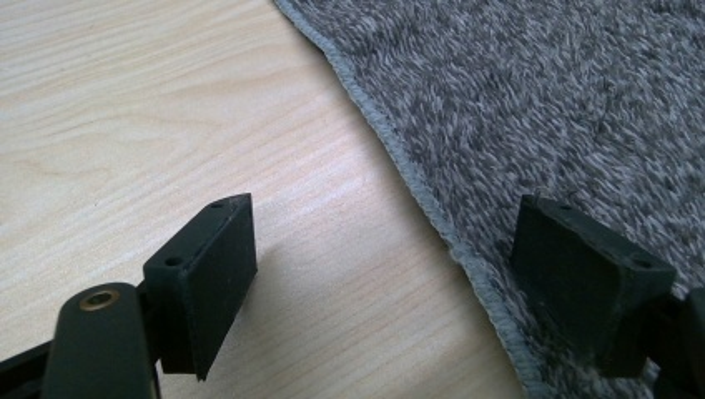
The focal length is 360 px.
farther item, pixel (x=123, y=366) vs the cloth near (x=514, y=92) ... The cloth near (x=514, y=92).
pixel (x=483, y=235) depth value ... 3.8 inches.
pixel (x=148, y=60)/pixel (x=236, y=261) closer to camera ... Pixel (x=236, y=261).
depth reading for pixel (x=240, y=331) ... 3.8 inches.
